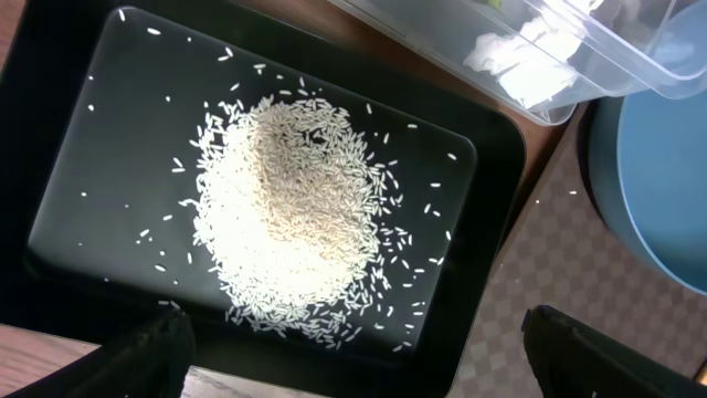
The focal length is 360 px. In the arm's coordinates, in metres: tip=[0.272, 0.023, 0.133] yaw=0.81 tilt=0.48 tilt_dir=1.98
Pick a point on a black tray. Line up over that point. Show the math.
Black tray: pixel (57, 303)
Where the gripper would land: (311, 248)
Error right in the image ~ -0.141 m
Error up in the image ~ -0.028 m
Image right, in the arm's axes = (cos(yaw), sin(yaw)) = (cos(0.81), sin(0.81)) = (0.689, 0.724)
Image up, in the arm's axes = (-sin(yaw), cos(yaw)) = (-0.724, 0.689)
Move = error right * image right + error up * image up = -0.141 * (0.689, 0.724) + (-0.028) * (-0.724, 0.689) = (-0.077, -0.121) m
New position = tip + move = (0.272, 0.023) + (-0.077, -0.121) = (0.195, -0.098) m
Length of the move = sqrt((-0.077)**2 + (-0.121)**2) = 0.143 m
Lined up already (within 0.02 m)? 0.143 >= 0.02, so no
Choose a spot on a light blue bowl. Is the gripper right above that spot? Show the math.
Light blue bowl: pixel (649, 128)
Where the gripper would land: (311, 248)
Error right in the image ~ 0.259 m
Error up in the image ~ 0.088 m
Image right, in the arm's axes = (cos(yaw), sin(yaw)) = (cos(0.81), sin(0.81)) = (0.689, 0.724)
Image up, in the arm's axes = (-sin(yaw), cos(yaw)) = (-0.724, 0.689)
Move = error right * image right + error up * image up = 0.259 * (0.689, 0.724) + 0.088 * (-0.724, 0.689) = (0.115, 0.248) m
New position = tip + move = (0.272, 0.023) + (0.115, 0.248) = (0.387, 0.271) m
Length of the move = sqrt(0.115**2 + 0.248**2) = 0.273 m
Lined up (within 0.02 m)? 0.273 >= 0.02, so no
